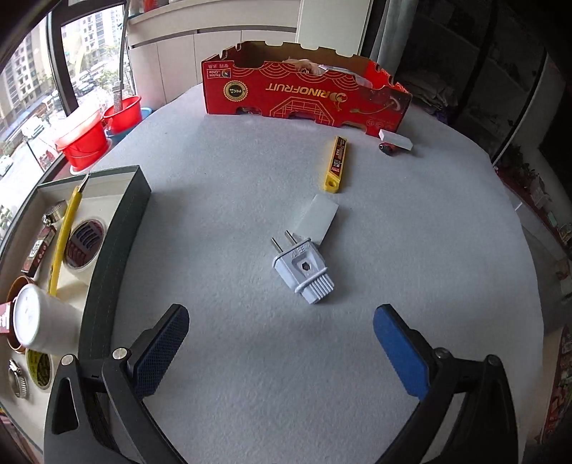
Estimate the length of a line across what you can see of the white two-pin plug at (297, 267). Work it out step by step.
True size ≈ 3.2 cm
Edges: (282, 278), (319, 252)
Size in the image = √((319 - 282)² + (278 - 252)²) = 45 px
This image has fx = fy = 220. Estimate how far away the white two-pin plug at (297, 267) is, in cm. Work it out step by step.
Depth = focal length × true size / size in the image = 220 × 3.2 / 45 = 15.6 cm
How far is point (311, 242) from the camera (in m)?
0.160
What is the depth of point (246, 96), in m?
0.251
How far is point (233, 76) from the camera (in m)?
0.224
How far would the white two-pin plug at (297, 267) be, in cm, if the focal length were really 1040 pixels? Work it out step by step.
Depth = focal length × true size / size in the image = 1040 × 3.2 / 45 = 74.0 cm
